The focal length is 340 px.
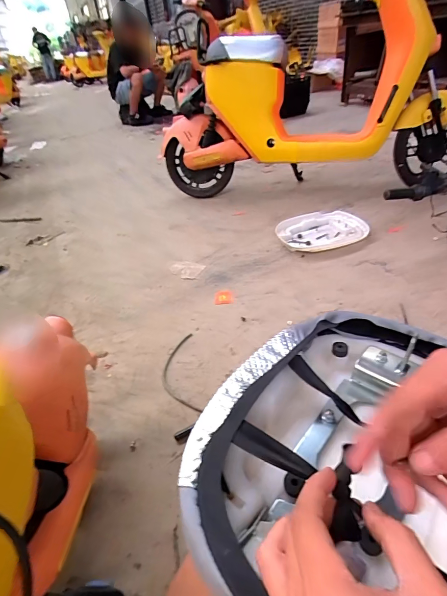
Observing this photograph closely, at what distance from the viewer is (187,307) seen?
1146 mm

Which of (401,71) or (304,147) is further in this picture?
(304,147)

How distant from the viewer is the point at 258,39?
59.23 inches

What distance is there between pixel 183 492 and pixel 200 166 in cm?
170.2

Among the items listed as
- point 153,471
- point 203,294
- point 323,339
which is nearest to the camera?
point 323,339

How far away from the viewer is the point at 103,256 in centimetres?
150.1

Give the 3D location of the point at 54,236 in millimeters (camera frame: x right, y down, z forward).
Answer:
(-849, -308, 1713)

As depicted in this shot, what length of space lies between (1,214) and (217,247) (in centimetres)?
143.9

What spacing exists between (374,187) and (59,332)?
1785mm

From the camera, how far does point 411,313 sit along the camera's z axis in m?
1.007

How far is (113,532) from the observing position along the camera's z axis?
2.099ft

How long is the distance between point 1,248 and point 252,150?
1.320 m

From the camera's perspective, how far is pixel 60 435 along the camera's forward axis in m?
0.509

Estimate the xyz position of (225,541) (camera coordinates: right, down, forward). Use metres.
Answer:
(0.001, 0.167, 0.234)

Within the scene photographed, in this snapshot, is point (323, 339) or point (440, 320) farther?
point (440, 320)

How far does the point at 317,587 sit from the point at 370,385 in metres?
0.273

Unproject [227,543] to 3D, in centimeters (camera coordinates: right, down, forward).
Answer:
(0.3, 16.7, 23.2)

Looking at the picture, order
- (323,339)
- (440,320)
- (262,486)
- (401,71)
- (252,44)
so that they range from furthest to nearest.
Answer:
(252,44) → (401,71) → (440,320) → (323,339) → (262,486)

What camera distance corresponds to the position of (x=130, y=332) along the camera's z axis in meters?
1.089

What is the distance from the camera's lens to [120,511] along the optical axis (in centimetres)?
67.1

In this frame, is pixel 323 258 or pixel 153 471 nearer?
pixel 153 471

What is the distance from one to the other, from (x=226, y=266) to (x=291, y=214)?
54.2cm

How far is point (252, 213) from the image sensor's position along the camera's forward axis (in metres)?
1.686
